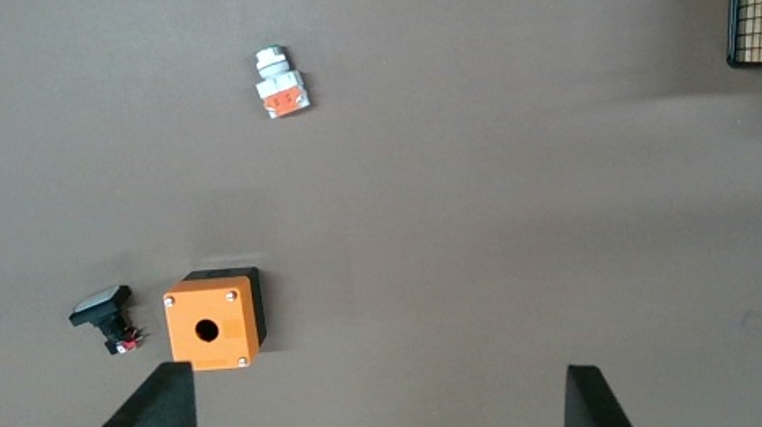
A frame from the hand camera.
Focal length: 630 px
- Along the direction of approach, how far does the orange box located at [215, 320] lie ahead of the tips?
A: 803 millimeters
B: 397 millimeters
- B
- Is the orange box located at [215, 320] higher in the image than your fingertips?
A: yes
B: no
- A
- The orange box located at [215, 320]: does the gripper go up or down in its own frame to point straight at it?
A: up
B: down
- B
